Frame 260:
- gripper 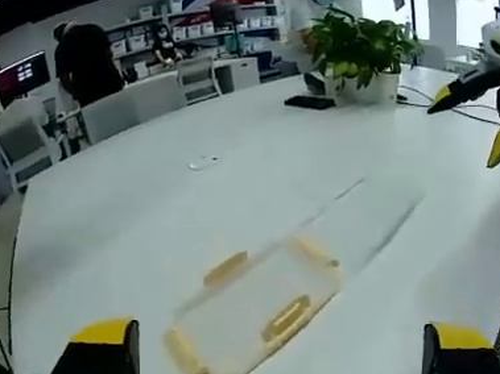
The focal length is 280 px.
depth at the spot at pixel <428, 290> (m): 0.243
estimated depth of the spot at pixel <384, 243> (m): 0.320
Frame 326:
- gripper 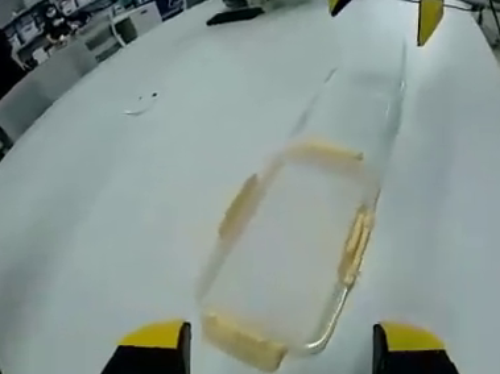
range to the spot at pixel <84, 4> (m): 3.844
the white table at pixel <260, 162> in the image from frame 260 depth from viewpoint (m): 0.569
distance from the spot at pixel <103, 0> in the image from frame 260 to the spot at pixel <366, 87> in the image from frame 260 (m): 5.982
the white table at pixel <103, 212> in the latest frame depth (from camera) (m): 0.310
